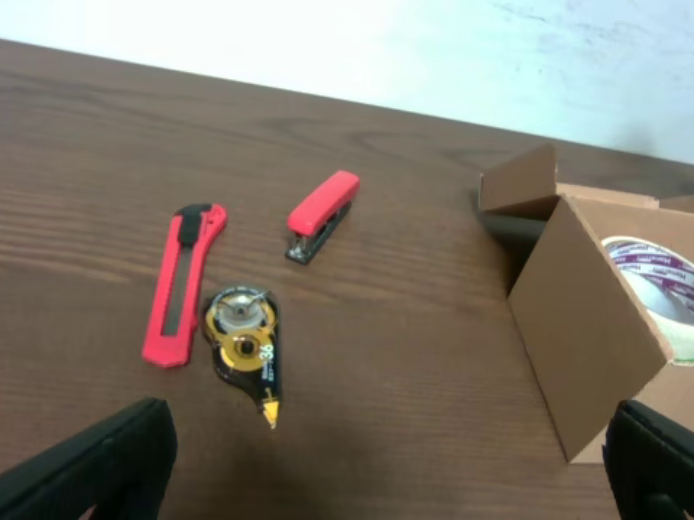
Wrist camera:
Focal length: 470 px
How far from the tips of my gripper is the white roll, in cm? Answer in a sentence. The distance from the fingertips to the white roll is 29.7 centimetres.
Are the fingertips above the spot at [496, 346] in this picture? No.
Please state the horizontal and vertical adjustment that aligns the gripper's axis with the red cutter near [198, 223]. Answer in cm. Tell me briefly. The gripper should go 13.7 centimetres left and 5.3 centimetres down.
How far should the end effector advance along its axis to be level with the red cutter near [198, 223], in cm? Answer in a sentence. For the fingertips to be even with the red cutter near [198, 223], the arm must advance 24.9 centimetres.
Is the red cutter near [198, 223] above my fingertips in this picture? Yes.
